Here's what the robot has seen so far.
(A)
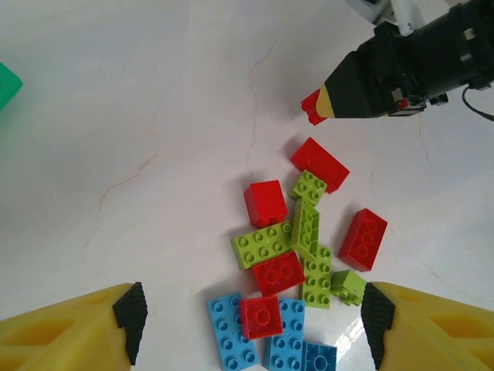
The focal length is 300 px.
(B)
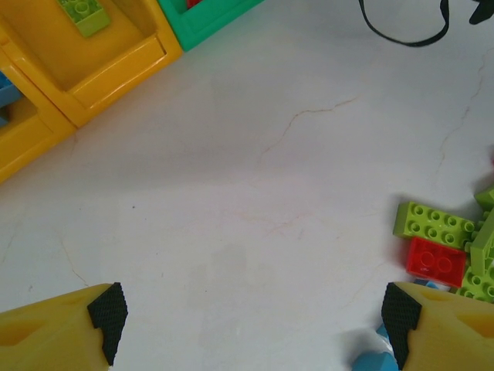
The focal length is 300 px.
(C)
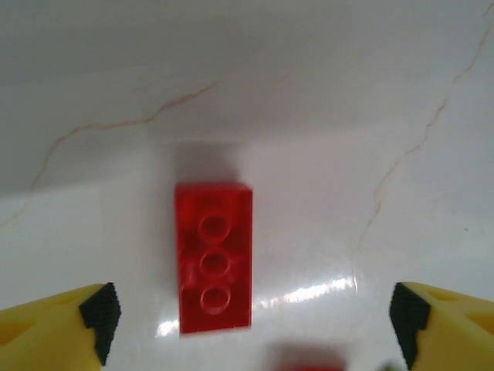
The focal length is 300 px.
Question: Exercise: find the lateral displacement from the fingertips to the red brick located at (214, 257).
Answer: 1.6 cm to the left.

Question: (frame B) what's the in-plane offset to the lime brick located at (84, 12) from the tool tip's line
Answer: 16.2 cm to the left / 9.6 cm up.

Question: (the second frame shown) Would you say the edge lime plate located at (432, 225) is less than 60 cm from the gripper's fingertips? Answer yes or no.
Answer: Yes.

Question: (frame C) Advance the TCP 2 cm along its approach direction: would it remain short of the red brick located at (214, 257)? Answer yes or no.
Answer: Yes.

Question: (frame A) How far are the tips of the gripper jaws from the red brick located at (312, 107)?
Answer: Approx. 27.1 cm.

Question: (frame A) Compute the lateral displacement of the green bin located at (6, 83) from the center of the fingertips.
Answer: 22.6 cm to the left.

